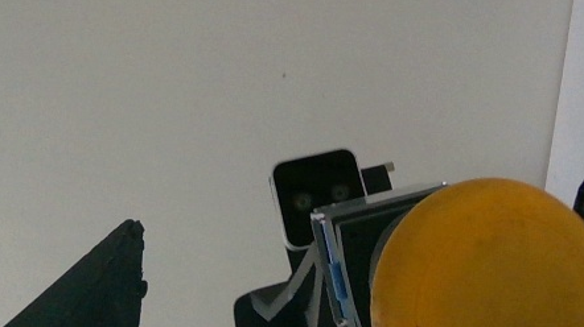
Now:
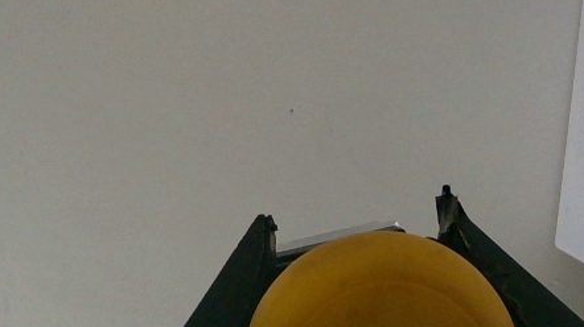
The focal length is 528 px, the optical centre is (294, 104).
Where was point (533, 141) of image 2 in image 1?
[523, 110]
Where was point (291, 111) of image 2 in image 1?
[283, 76]
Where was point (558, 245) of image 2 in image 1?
hidden
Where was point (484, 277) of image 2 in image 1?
on the gripper
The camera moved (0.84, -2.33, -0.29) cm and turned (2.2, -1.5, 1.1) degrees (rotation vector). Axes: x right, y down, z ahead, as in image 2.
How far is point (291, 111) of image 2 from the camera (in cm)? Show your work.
In image 1: (283, 76)
Lens distortion: small
Without the rotation = (283, 76) rotated by (-2.2, 1.5, -1.1) degrees = (296, 96)
Parallax in y = 96 - 111 = -15 px
Pixels from centre = 96 - 104 = -8 px
Depth = (focal length · move down - pixels from centre · move ahead) / parallax = (528 · (-2.33) - (-8) · (-0.29)) / (-15) = (-1230.24 - 2.32) / (-15) = -1232.56 / (-15) = 82.2 cm
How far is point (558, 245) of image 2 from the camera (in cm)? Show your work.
In image 1: hidden, so can't triangulate
Estimated depth ≈ 75.4 cm
